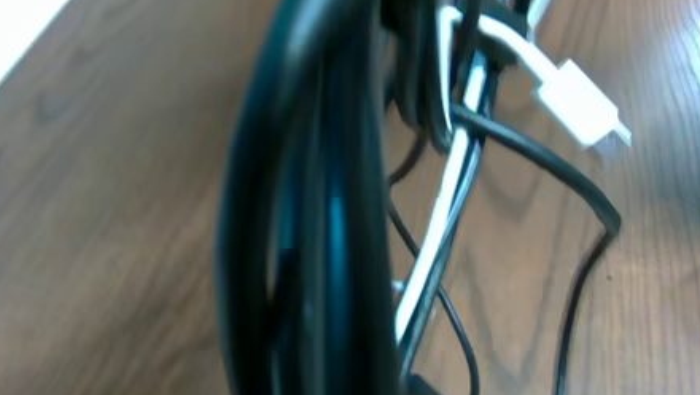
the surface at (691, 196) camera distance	41.3cm
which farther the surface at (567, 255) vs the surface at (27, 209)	The surface at (27, 209)
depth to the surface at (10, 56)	57.8cm
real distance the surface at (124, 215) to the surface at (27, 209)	10.0cm
